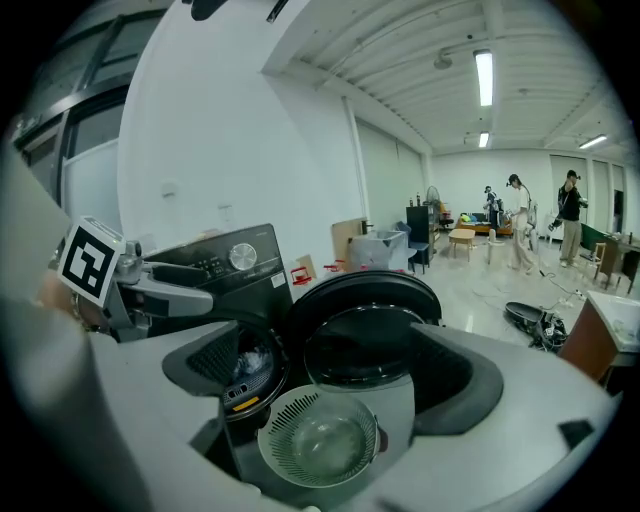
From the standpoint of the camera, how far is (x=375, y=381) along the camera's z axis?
378mm

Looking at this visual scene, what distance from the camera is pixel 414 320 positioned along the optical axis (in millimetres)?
302

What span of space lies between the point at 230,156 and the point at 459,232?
156.02 inches

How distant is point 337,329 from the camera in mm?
327

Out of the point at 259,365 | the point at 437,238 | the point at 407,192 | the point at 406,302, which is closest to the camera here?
the point at 406,302

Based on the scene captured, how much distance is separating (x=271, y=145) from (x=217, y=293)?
4.211 ft

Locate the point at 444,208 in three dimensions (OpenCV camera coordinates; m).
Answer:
(4.036, -1.457, 3.970)

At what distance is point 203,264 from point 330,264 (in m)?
1.403

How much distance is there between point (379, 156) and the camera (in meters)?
2.315

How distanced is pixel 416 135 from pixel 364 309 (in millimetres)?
4720

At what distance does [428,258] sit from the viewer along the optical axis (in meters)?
2.277

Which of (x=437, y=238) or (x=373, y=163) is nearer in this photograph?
(x=373, y=163)

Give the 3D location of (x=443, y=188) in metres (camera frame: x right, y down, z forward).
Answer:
(3.928, -2.067, 3.788)

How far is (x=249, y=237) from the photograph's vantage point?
0.349 metres

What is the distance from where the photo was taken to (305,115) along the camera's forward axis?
1224mm

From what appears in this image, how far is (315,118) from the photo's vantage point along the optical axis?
130.1 centimetres

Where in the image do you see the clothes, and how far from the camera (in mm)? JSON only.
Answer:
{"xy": [250, 361], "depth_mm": 515}

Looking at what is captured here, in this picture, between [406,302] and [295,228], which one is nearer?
[406,302]
